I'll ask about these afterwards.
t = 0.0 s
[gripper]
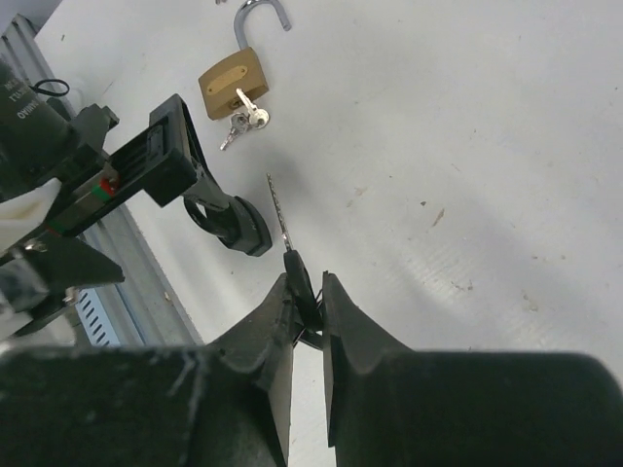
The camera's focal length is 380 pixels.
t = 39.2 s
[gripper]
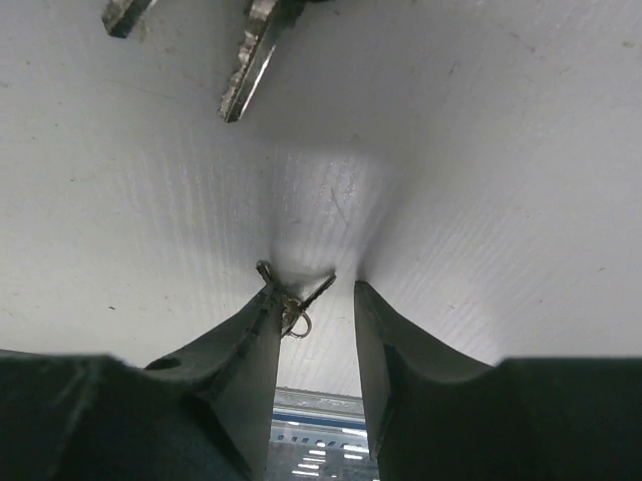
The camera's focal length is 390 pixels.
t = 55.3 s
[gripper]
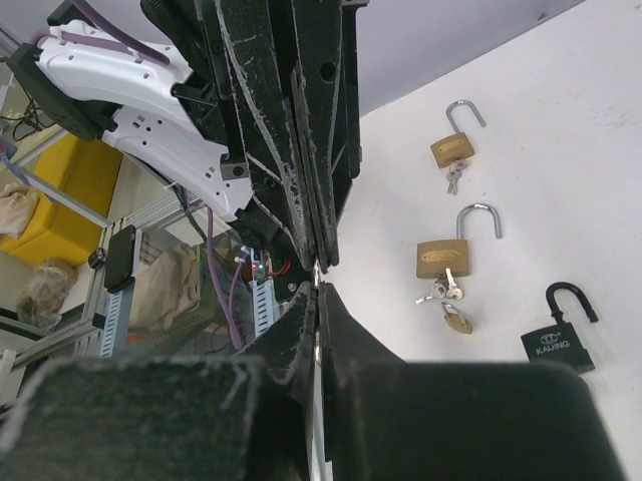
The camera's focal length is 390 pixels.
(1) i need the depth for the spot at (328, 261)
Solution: Depth: 154 millimetres.
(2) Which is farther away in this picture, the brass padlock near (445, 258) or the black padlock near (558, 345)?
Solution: My answer is the brass padlock.
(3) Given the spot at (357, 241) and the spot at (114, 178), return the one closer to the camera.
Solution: The spot at (357, 241) is closer.
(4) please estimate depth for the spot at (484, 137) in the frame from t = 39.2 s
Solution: The camera is 99 millimetres from the spot at (484, 137) in the frame from t = 39.2 s.
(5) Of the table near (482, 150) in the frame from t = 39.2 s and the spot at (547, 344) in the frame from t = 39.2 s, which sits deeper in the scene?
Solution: The spot at (547, 344) in the frame from t = 39.2 s is further.
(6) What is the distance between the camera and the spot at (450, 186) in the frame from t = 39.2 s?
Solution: Looks like 111 millimetres.
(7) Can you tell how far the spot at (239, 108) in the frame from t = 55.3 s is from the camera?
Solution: 187 millimetres or so.
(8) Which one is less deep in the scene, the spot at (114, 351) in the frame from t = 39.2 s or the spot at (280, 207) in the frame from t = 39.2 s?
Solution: It's the spot at (280, 207) in the frame from t = 39.2 s.
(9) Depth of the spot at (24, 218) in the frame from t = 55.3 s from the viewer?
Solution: 2297 millimetres, roughly.
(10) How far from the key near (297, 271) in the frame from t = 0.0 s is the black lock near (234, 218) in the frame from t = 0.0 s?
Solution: They're about 187 millimetres apart.
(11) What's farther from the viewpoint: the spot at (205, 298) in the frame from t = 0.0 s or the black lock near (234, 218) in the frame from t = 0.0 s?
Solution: I think the spot at (205, 298) in the frame from t = 0.0 s.
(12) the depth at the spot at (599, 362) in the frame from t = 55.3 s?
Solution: About 397 millimetres.
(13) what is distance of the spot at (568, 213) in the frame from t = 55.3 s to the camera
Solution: About 488 millimetres from the camera.
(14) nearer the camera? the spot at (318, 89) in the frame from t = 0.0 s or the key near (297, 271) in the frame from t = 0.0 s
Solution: It's the key near (297, 271) in the frame from t = 0.0 s.
